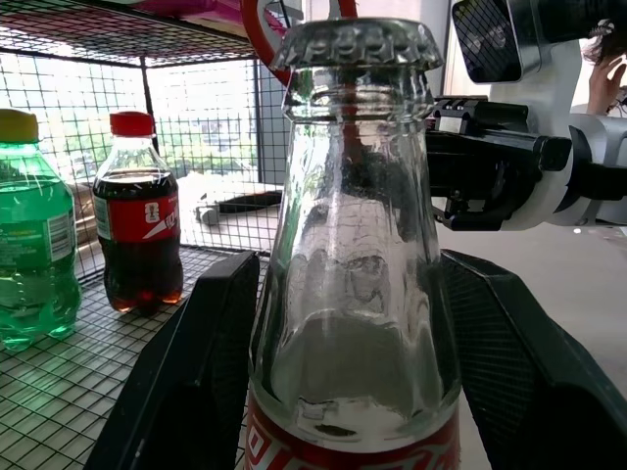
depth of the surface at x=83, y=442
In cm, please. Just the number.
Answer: 19.9
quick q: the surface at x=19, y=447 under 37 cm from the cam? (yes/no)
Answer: yes
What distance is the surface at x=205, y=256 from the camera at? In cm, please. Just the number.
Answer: 43.3
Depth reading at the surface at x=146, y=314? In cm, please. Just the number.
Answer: 32.1
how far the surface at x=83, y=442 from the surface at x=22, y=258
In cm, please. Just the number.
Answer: 12.6
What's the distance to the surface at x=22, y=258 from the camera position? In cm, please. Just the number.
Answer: 24.7
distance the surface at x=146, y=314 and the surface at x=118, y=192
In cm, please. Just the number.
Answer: 10.6
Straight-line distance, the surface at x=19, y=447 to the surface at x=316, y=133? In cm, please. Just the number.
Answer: 23.2
